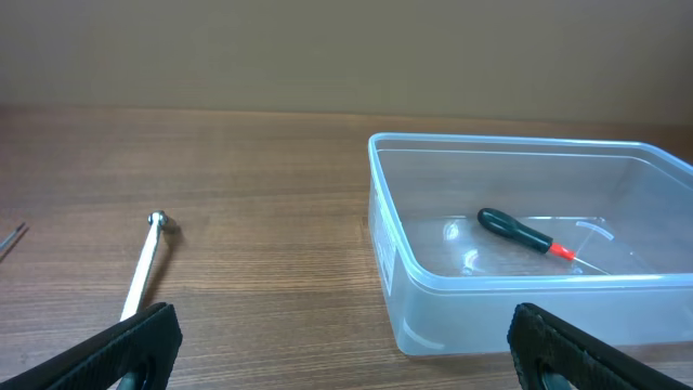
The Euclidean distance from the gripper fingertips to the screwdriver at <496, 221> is 319mm.
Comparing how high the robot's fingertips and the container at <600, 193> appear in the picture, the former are lower.
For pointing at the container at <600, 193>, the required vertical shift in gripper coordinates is down.
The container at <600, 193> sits 415mm from the gripper's fingertips.
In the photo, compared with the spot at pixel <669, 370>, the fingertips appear higher.
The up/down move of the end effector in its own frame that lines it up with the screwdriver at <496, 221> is 116mm down.
